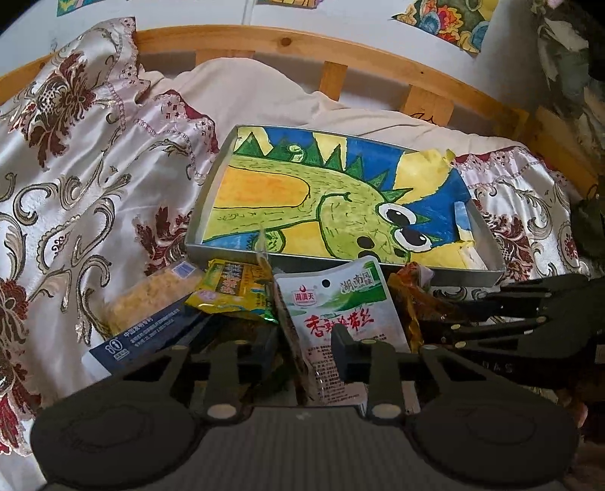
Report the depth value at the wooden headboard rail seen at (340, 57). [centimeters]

44.1 centimeters.

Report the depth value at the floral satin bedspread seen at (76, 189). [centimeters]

25.5 centimeters.

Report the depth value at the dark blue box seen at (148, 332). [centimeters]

14.5 centimeters.

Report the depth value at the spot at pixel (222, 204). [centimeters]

31.9 centimeters.

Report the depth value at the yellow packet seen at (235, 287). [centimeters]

20.1 centimeters.

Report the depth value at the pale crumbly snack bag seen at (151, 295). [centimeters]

20.0 centimeters.

